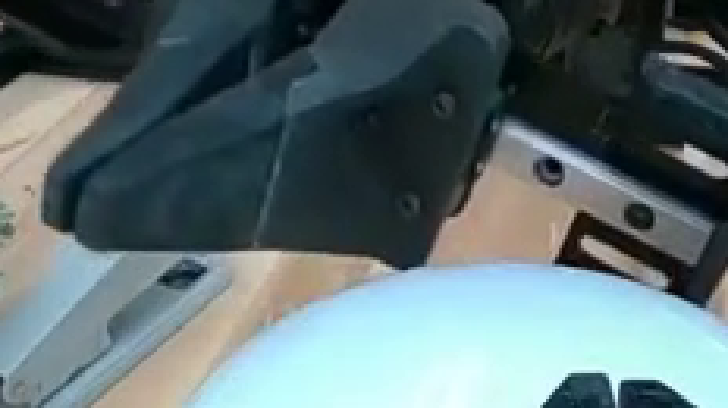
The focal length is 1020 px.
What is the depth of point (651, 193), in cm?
20.3
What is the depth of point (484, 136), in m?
0.203
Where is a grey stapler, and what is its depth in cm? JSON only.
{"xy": [111, 302], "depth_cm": 38.4}
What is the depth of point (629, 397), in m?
0.099
